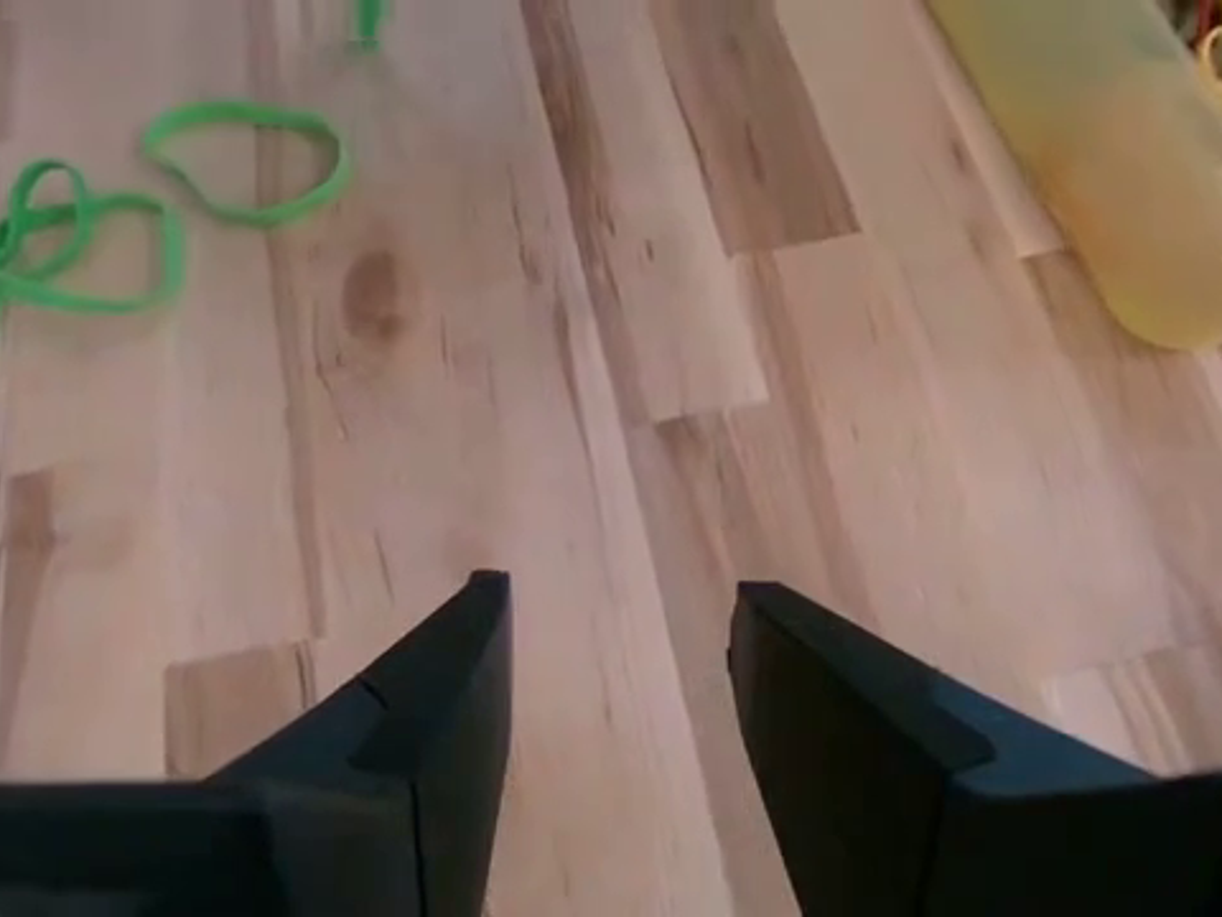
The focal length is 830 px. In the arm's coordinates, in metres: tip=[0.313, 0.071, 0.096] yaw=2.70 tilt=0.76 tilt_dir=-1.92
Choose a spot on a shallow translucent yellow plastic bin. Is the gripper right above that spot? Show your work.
Shallow translucent yellow plastic bin: pixel (1213, 258)
Spot straight below the gripper: (634, 703)
Offset right in the picture ≈ 0.144 m
Offset up in the picture ≈ 0.099 m
Picture right, in the arm's axes = (cos(yaw), sin(yaw)) = (cos(2.70), sin(2.70)) = (-0.904, 0.427)
Picture up, in the arm's axes = (-sin(yaw), cos(yaw)) = (-0.427, -0.904)
Move = offset right × picture right + offset up × picture up = 0.144 × (-0.904, 0.427) + 0.099 × (-0.427, -0.904) = (-0.172, -0.028) m
Goal = tip + move = (0.313, 0.071) + (-0.172, -0.028) = (0.141, 0.043) m
Distance to move = √((-0.172)² + (-0.028)²) = 0.174 m
Lined up (within 0.02 m)? 0.174 ≥ 0.02, so no
